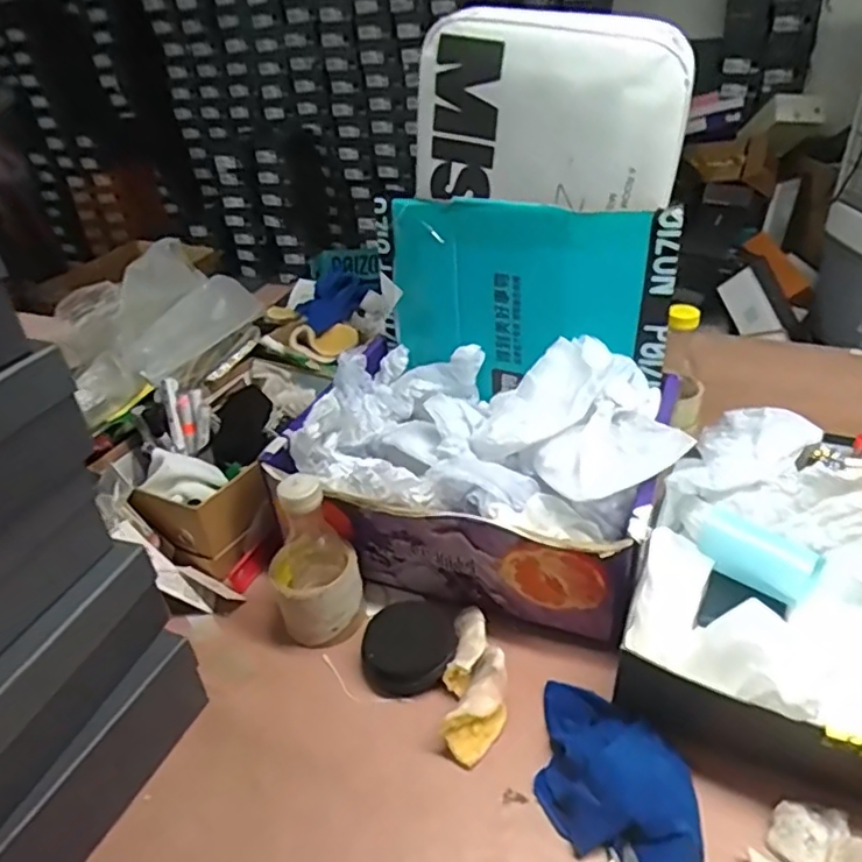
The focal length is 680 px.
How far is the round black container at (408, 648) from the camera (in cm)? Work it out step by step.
Edge pixels: (408, 600), (408, 697)
True size: about 9.7 cm
Size in pixels = 697 - 600 = 97 px
Distance = focal length * true size / size in pixels = 680 * 9.7 / 97 = 68.0 cm
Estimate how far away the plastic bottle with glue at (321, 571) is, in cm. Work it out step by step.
Edge pixels: (283, 480), (337, 638)
True size: about 16.7 cm
Size in pixels = sqrt((337 - 283)^2 + (638 - 480)^2) = 167 px
Distance = focal length * true size / size in pixels = 680 * 16.7 / 167 = 68.0 cm
